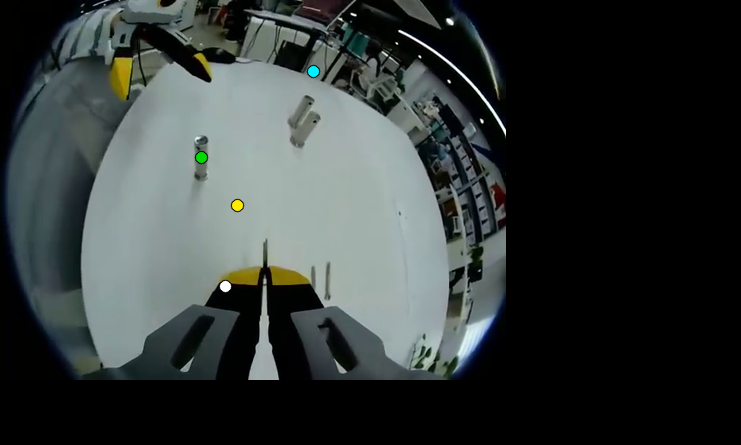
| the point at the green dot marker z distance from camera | 15.7 centimetres |
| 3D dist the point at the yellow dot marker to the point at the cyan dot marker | 201.5 centimetres |
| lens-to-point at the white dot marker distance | 7.5 centimetres |
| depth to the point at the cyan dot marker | 148.1 centimetres |
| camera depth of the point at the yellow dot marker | 19.6 centimetres |
